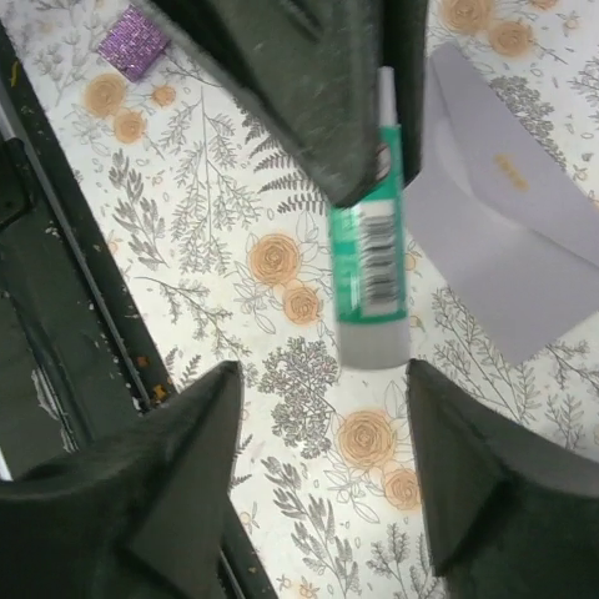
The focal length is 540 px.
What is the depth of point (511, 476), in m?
0.07
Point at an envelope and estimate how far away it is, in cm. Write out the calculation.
Position in the image: (535, 261)
Endpoints: (425, 252), (549, 156)
Span in pixels = √((549 - 425)² + (252 - 156)²) = 157 px
Actual span ≈ 10.9 cm
Distance = focal length · actual span / span in pixels = 540 · 10.9 / 157 = 37.5 cm
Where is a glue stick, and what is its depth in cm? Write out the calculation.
Position in the image: (366, 230)
Endpoints: (329, 220), (403, 217)
Span in pixels = √((403 - 329)² + (220 - 217)²) = 74 px
Actual span ≈ 1.8 cm
Distance = focal length · actual span / span in pixels = 540 · 1.8 / 74 = 13.1 cm
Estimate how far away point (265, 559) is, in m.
0.38
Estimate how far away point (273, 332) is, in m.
0.40
